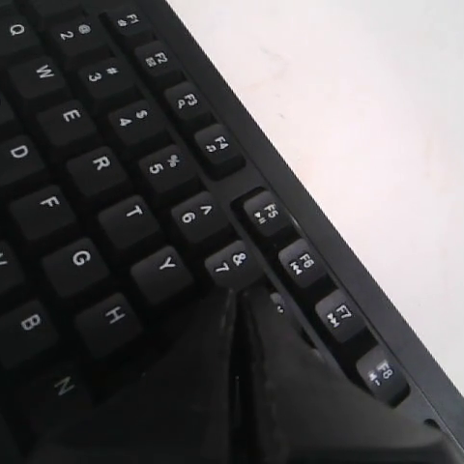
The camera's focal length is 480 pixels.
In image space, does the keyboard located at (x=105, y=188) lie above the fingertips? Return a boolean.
True

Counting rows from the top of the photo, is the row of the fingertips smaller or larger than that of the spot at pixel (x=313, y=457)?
Smaller

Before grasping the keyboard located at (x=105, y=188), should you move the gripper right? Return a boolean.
False

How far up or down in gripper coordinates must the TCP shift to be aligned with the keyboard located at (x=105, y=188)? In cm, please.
Up 3.0cm

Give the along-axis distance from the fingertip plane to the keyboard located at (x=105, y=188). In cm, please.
3.7cm

